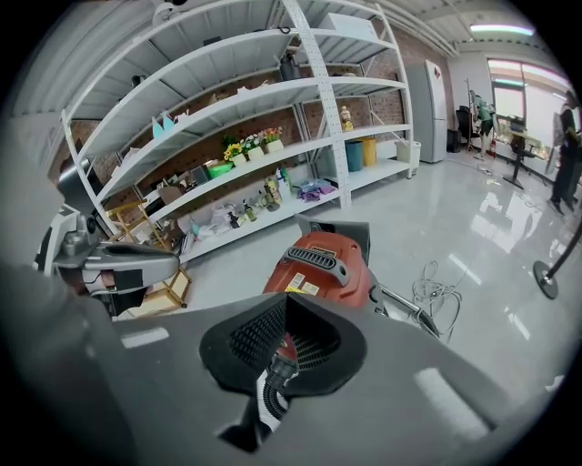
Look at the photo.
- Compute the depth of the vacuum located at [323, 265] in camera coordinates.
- 0.234 m
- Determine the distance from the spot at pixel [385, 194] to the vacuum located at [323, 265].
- 1.304 m
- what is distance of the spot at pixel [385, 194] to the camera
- 1.135 m
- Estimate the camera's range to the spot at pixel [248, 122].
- 1.116 m
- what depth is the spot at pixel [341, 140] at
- 0.836 m
